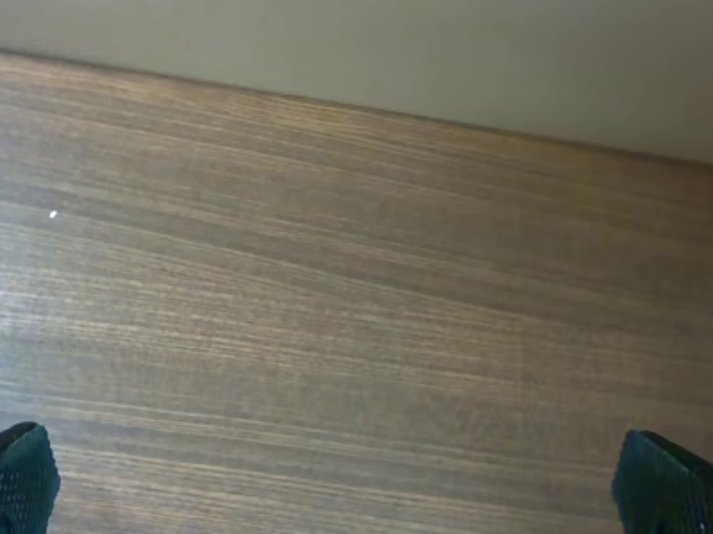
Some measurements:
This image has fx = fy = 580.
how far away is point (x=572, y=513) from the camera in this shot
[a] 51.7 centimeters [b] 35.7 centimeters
b
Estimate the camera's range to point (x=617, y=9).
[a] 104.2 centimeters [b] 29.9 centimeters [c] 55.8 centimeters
b
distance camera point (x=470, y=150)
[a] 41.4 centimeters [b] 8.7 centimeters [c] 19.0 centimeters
a
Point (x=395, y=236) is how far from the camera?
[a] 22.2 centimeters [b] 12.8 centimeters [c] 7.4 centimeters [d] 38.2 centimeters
d
